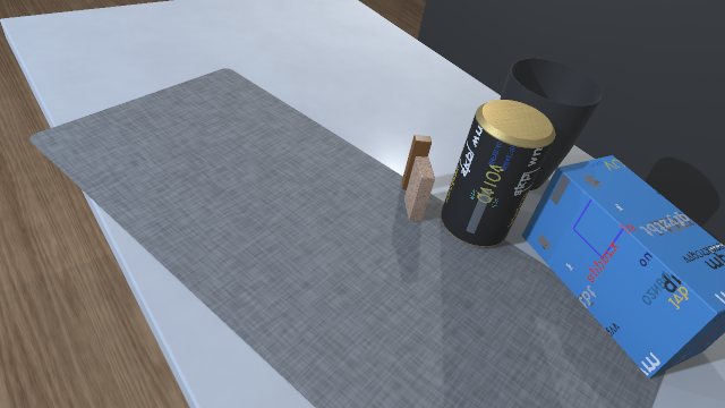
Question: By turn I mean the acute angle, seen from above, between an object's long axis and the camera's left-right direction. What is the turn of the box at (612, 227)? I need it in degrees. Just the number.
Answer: 65

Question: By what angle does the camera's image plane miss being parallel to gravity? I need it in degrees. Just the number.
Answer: 42

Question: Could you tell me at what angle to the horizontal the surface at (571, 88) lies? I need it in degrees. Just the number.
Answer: 88

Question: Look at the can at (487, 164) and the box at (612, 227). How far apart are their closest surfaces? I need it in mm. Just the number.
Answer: 15

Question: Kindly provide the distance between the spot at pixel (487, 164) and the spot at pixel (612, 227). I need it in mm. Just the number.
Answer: 107

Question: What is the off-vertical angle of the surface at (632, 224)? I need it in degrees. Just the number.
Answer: 90

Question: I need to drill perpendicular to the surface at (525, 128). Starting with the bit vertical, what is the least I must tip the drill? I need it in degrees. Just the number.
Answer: 0

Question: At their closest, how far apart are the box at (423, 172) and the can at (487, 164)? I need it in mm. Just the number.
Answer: 19

